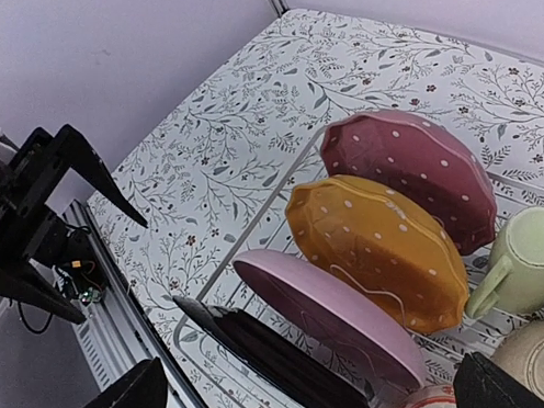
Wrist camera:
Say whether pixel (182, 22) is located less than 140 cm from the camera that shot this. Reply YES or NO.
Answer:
YES
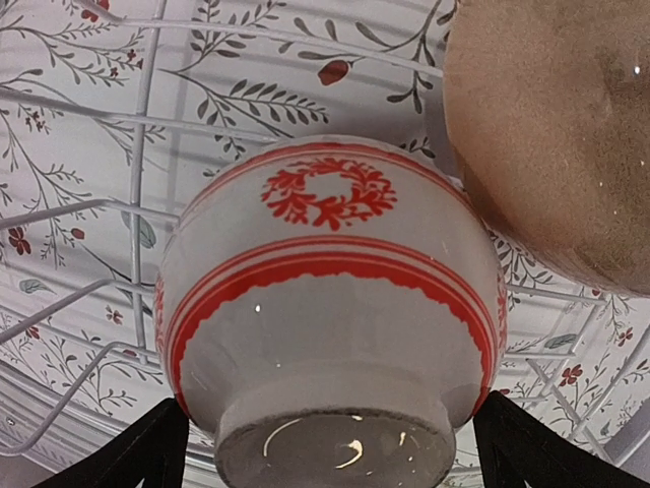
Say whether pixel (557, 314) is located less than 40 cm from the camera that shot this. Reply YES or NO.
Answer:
YES
